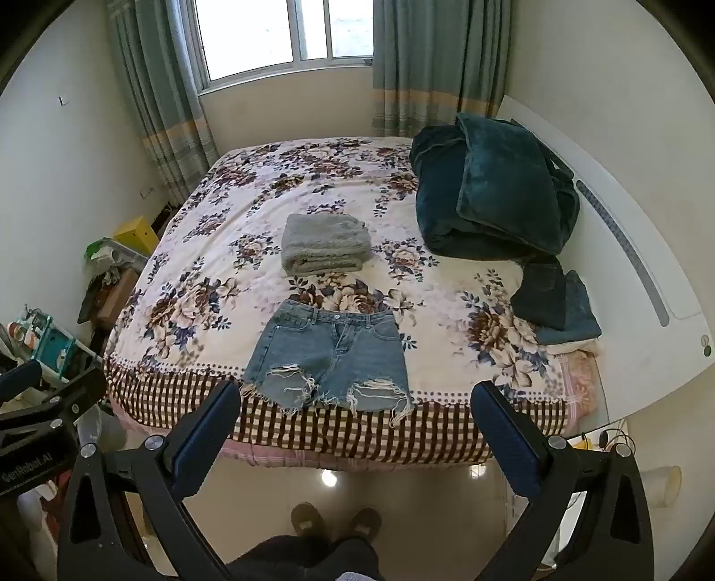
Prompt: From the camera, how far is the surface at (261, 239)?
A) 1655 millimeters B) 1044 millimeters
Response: B

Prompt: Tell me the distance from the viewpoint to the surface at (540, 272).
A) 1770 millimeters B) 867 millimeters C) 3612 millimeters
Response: B

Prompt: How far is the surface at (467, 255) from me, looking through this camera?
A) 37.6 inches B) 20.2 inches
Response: A

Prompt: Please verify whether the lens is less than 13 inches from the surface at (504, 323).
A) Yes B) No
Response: B

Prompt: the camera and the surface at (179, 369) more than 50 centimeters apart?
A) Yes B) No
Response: A

